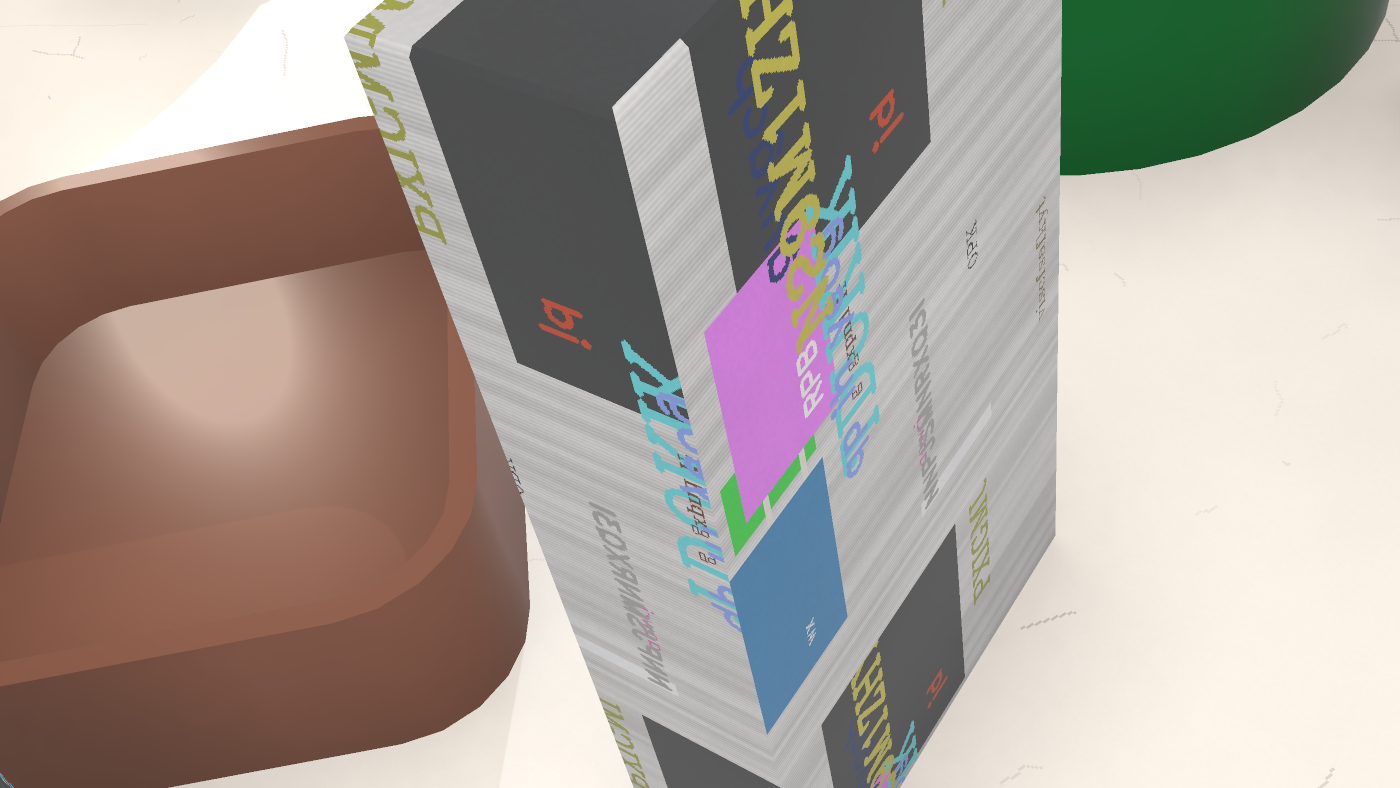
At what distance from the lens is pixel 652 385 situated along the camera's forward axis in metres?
0.169

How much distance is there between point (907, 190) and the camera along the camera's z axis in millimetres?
196

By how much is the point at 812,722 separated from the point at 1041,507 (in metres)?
0.082

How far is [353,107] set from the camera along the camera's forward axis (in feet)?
1.443

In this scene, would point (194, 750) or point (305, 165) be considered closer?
point (194, 750)

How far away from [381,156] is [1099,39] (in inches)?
6.42

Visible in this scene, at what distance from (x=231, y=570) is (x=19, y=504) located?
5.9 cm

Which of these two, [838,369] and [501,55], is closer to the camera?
[501,55]

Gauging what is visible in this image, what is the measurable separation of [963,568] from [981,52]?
97 mm

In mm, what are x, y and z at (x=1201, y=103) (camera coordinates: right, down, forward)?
(114, -66, 362)

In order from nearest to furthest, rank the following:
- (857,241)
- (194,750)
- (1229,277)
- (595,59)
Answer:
(595,59) < (857,241) < (194,750) < (1229,277)

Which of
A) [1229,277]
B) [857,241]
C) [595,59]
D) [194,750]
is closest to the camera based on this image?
[595,59]

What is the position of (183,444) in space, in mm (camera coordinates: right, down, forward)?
(-116, 11, 358)

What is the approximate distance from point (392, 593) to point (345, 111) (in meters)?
0.205

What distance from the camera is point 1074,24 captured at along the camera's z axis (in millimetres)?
343

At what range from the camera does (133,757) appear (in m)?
0.293

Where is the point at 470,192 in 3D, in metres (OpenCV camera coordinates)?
(-0.023, -0.021, 0.162)

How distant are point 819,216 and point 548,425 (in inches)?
1.60

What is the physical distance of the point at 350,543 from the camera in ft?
1.086

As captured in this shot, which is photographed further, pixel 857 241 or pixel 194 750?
pixel 194 750

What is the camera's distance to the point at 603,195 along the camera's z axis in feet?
0.488

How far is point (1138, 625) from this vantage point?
0.960ft

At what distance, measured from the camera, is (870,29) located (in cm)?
17.4
